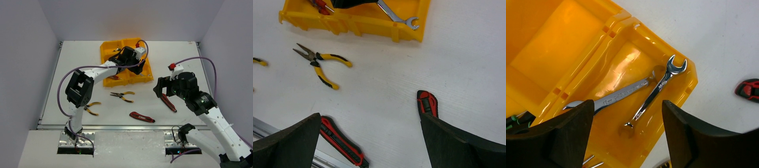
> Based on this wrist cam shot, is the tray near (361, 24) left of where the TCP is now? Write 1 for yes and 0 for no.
1
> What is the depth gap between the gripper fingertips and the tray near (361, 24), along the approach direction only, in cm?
24.4 cm
